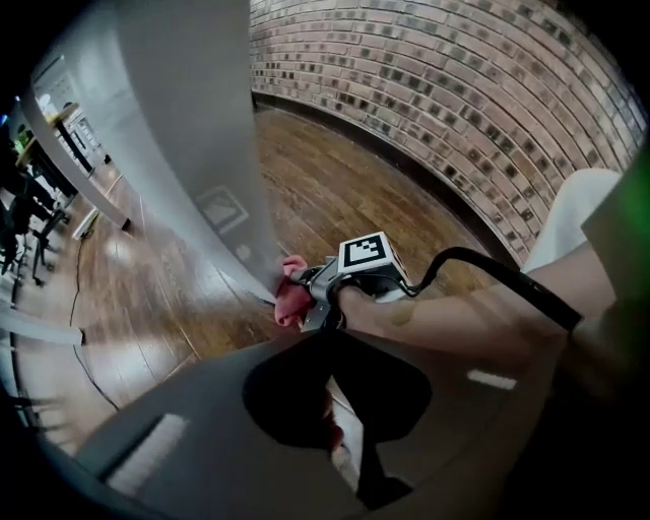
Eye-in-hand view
**Question:** How far is point x=378, y=182 away from the cloth seen at x=288, y=302 in inches? Number only.
**Answer:** 22.8

**Question:** How far is point x=316, y=159 away from point x=319, y=115 in inches? Number only.
**Answer:** 16.9

**Question:** How far is point x=282, y=148 away from point x=468, y=213 in inches? Number only.
**Answer:** 34.6

**Question:** How far is point x=315, y=145 away from point x=427, y=193 in inches? Number only.
**Answer:** 22.3

**Question:** The cloth seen at x=288, y=302 closer than 5.3 inches to the lens?
**Answer:** no

**Question:** Which is closer to where the photo was taken from, point x=319, y=115 or point x=468, y=213?
**Answer:** point x=468, y=213

